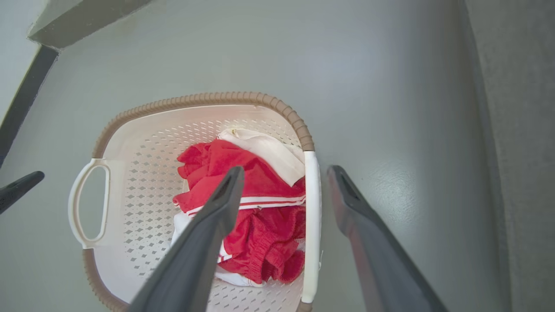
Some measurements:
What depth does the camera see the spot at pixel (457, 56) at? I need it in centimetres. The picture puts the spot at pixel (457, 56) at a depth of 24.8 centimeters.
